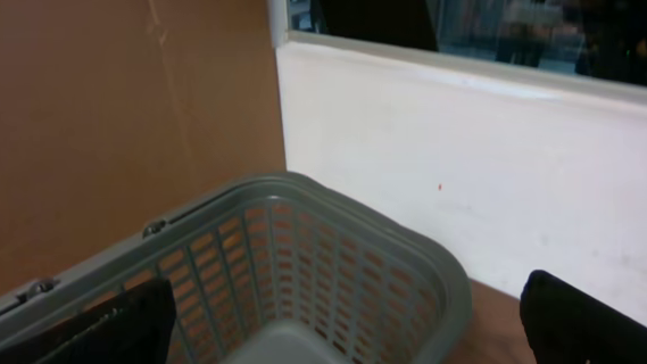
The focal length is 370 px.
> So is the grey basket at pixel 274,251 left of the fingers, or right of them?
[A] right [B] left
B
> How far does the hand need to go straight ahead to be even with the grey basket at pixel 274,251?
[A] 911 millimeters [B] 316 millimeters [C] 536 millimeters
B
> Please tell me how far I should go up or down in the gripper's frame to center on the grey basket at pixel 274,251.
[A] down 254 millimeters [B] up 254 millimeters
A
